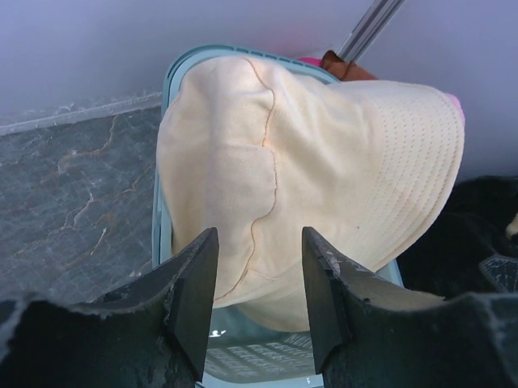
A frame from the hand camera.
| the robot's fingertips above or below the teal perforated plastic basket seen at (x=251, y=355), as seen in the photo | above |
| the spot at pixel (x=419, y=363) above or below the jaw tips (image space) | below |
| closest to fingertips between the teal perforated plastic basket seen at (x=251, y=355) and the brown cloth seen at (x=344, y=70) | teal perforated plastic basket |
